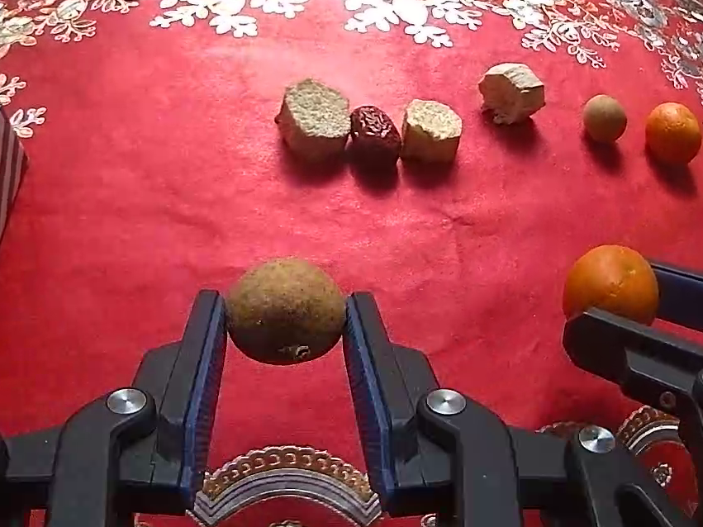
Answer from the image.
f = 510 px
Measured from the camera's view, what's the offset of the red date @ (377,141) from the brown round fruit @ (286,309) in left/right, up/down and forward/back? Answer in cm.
3.7 centimeters to the right, 4.5 centimeters up and 9.1 centimeters forward.
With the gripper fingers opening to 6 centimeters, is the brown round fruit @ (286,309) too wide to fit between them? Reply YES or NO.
NO.
